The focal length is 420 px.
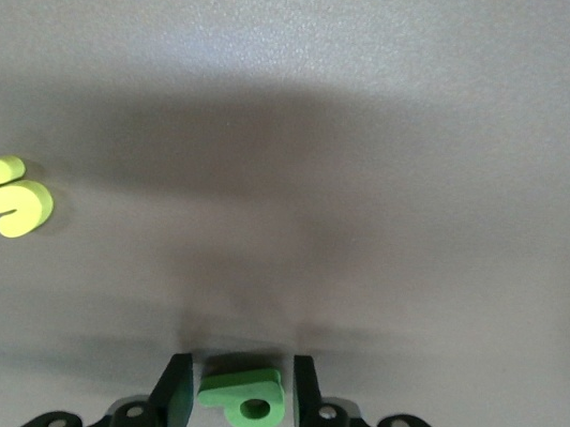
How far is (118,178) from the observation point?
13.6 centimetres

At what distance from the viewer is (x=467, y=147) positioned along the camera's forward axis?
0.137m

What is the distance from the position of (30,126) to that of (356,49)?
0.105 meters

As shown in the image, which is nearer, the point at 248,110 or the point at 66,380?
the point at 248,110

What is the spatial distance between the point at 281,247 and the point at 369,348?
5.4 cm

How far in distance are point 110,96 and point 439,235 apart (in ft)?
0.388

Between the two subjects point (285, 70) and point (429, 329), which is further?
point (429, 329)

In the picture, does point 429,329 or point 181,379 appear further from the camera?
point 429,329

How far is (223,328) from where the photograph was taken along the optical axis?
15.4cm

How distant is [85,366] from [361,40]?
154mm

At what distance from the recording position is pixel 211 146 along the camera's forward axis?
134 millimetres

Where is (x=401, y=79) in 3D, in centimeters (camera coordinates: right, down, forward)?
(3.6, -4.1, 13.0)

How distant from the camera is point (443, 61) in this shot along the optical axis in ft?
0.423

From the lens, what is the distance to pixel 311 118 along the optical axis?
13.3 centimetres

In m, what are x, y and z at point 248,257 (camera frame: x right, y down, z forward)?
(-0.013, 0.016, 0.146)

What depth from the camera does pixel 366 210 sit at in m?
0.142

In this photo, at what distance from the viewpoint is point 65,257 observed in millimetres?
143

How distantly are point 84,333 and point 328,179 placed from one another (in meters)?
0.108

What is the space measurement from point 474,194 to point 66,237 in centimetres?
14.1

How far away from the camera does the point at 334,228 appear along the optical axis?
0.144 m

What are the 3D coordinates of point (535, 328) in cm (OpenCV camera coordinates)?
(9.6, 4.4, 15.9)
